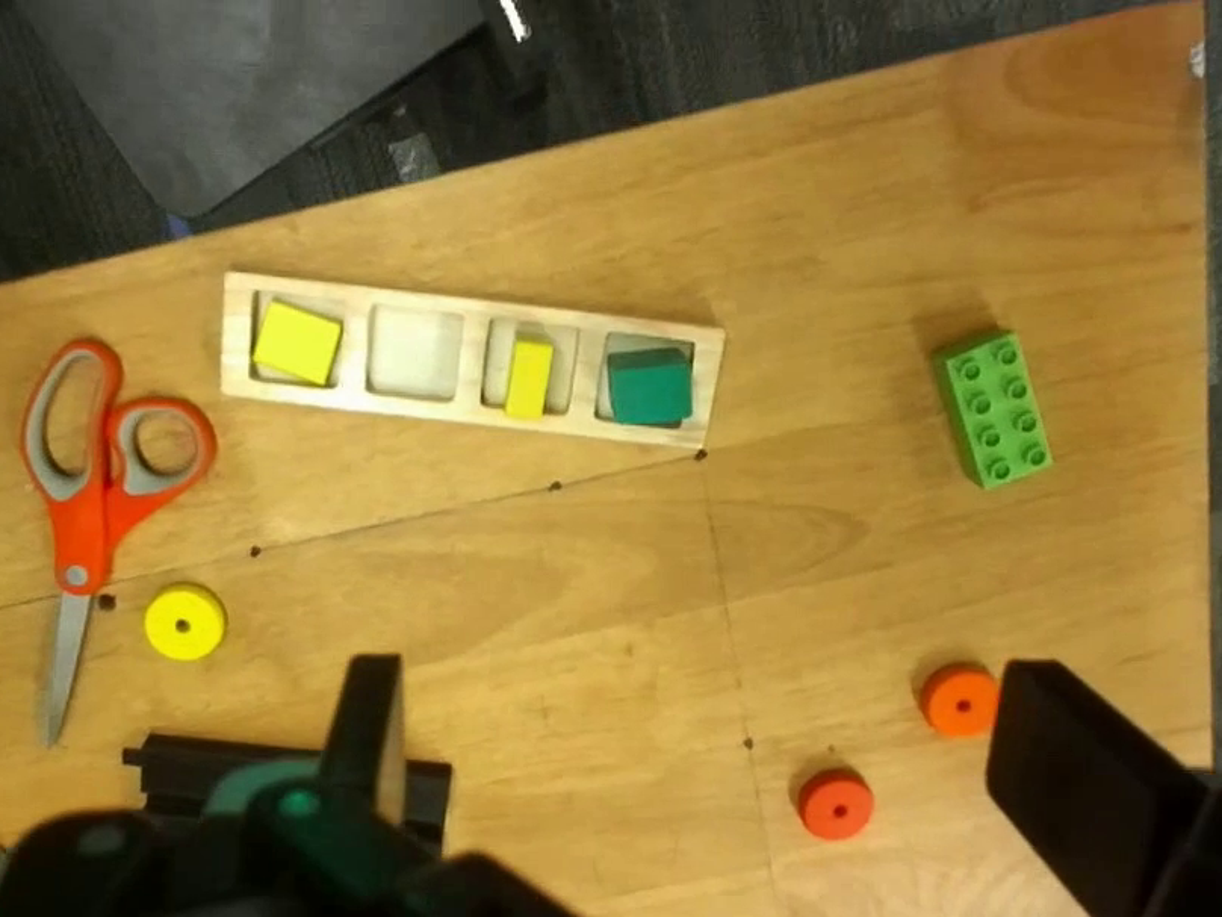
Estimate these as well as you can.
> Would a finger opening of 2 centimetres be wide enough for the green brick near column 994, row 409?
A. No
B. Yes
A
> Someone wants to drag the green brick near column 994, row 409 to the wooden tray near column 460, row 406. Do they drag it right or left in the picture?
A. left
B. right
A
